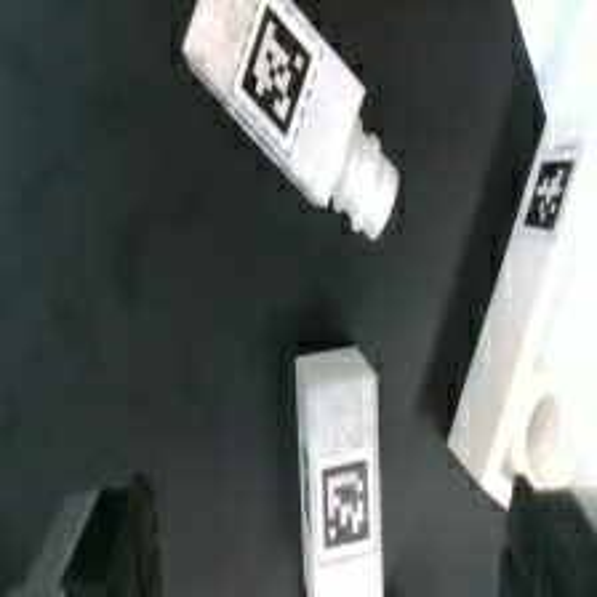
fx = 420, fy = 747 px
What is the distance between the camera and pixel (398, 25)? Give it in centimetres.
19.6 cm.
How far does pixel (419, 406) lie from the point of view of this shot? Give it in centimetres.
21.4 cm.
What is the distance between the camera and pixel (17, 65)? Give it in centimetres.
17.1 cm.
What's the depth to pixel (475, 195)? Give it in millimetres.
209 mm.
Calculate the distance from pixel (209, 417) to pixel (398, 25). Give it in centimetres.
13.5 cm.
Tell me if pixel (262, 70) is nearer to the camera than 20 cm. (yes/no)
Yes.
